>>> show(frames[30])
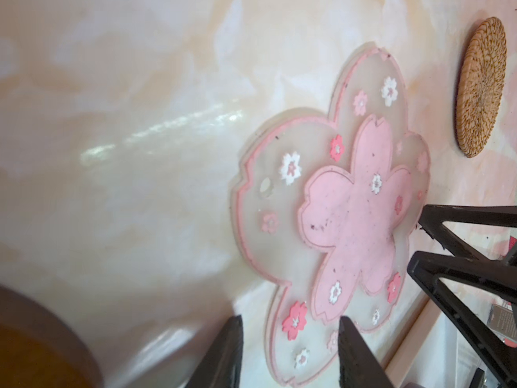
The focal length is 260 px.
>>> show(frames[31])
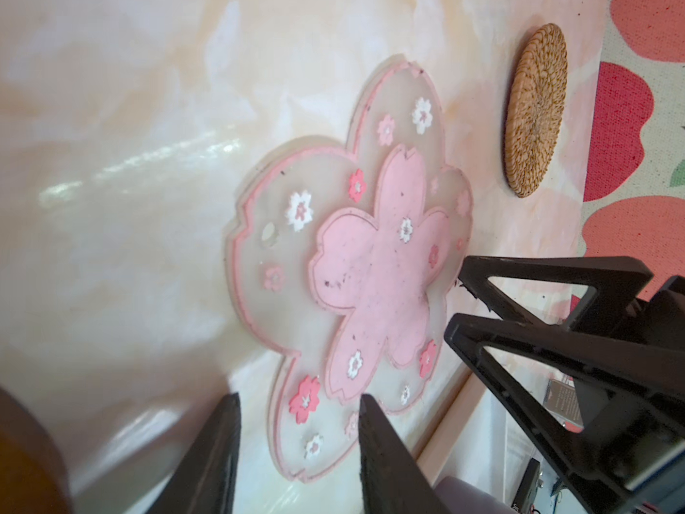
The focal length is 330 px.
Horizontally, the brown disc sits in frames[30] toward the right.
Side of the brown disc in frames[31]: right.
